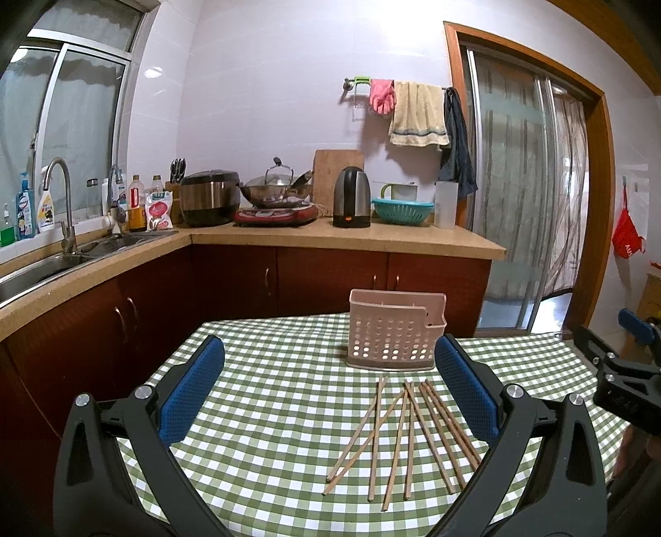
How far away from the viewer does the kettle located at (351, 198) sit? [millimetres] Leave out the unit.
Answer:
898
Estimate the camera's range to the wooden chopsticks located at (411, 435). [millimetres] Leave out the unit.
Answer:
304
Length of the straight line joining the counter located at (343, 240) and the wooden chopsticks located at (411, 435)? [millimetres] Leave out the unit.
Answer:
585
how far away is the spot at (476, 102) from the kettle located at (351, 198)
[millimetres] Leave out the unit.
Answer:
1095
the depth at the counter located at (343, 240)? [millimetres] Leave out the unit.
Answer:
779
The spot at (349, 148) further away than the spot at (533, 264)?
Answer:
No.
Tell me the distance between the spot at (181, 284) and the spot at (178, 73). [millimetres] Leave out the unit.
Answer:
1463
